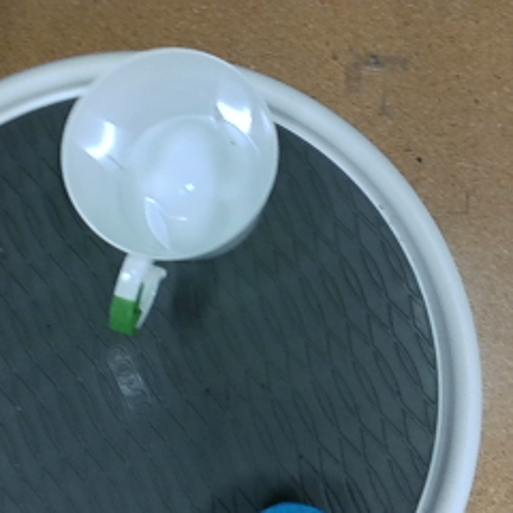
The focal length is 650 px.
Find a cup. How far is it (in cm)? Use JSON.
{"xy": [169, 142], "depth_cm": 27.2}
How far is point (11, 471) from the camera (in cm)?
29.2
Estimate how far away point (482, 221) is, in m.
0.468
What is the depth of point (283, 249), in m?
0.298
